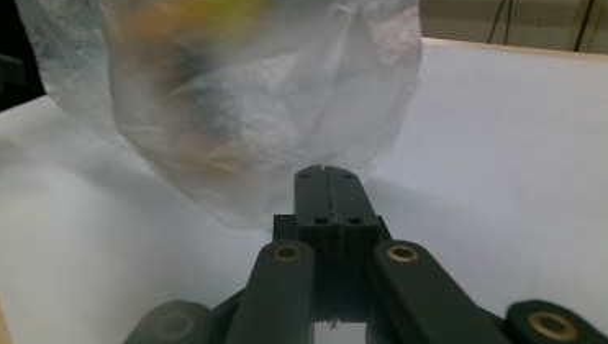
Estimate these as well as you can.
**Question:** So how far is the surface at (277, 279) from the surface at (86, 323)? Round it. Write numbers in words.
**Answer:** Nineteen centimetres.

**Question:** Quick check: how far is the surface at (31, 284) from the surface at (130, 300)? Round it. Write numbers in words.
**Answer:** Eight centimetres.

**Question:** distance the surface at (194, 212) and the surface at (125, 280)
Round it. Write numbers in words.
**Answer:** Seven centimetres.

